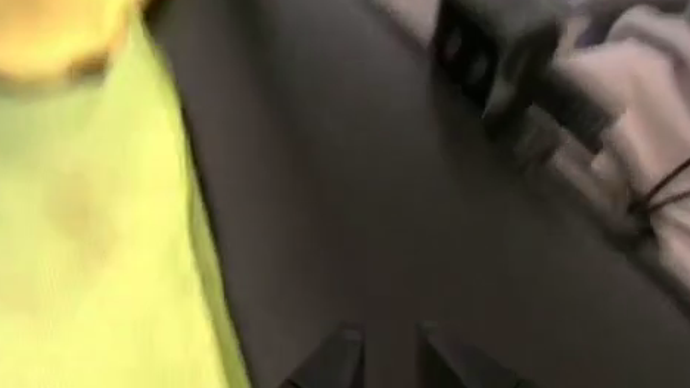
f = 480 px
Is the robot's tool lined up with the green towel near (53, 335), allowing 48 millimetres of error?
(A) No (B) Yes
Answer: A
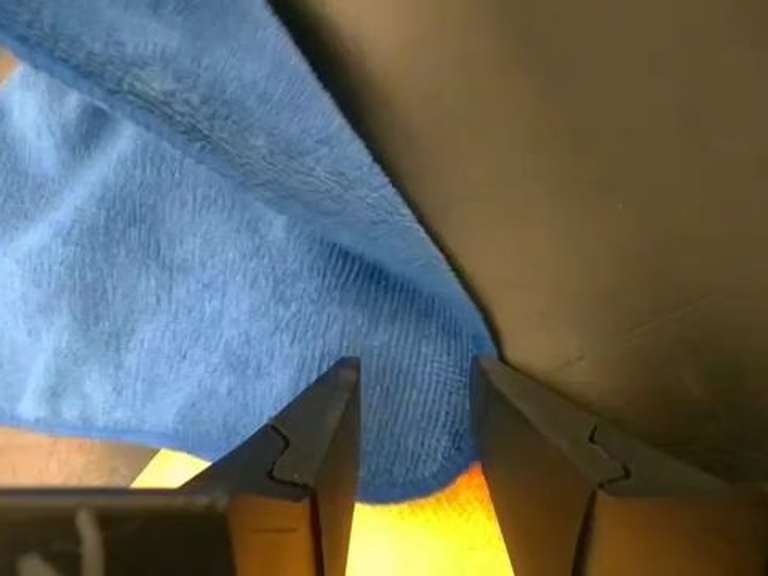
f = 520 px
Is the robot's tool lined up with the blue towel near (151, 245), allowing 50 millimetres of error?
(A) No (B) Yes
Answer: A
